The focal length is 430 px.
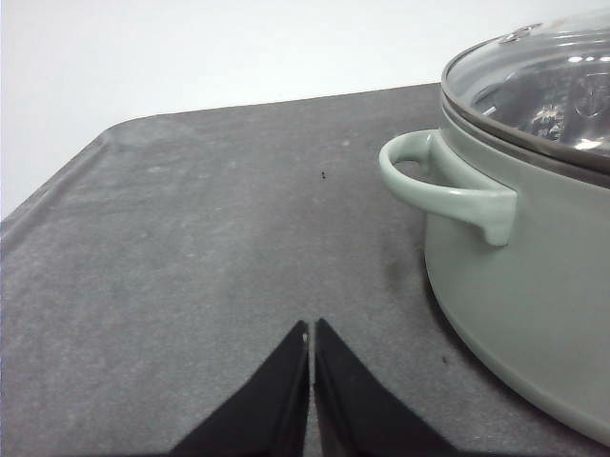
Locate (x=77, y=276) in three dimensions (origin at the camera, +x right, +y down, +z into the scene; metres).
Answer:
(-0.203, 0.041, 0.369)

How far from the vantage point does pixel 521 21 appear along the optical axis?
0.664m

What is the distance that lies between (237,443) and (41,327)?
0.316m

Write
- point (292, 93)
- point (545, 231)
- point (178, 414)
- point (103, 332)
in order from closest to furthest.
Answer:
point (545, 231), point (178, 414), point (103, 332), point (292, 93)

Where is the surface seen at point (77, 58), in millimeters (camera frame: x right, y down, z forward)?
(-380, -269, 691)

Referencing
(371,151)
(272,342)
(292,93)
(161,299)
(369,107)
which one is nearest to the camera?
(272,342)

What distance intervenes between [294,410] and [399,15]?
2.247 ft

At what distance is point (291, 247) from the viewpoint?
0.370 m

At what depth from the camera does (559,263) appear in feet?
0.526

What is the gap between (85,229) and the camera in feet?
1.434

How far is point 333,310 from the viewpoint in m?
0.301

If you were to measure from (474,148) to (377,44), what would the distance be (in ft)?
1.832

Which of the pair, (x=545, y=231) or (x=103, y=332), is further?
(x=103, y=332)

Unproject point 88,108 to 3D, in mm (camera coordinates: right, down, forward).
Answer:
(-385, -202, 733)

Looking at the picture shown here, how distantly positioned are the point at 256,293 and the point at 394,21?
52.1cm

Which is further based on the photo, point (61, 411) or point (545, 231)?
point (61, 411)

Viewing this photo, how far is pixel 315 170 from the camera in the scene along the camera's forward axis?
49.0 cm

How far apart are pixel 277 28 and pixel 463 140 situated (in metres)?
0.560

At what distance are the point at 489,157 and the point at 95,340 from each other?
10.98 inches

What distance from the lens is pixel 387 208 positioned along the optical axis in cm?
40.4

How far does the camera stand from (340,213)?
0.406m

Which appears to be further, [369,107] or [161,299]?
[369,107]

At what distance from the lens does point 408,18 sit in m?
0.659
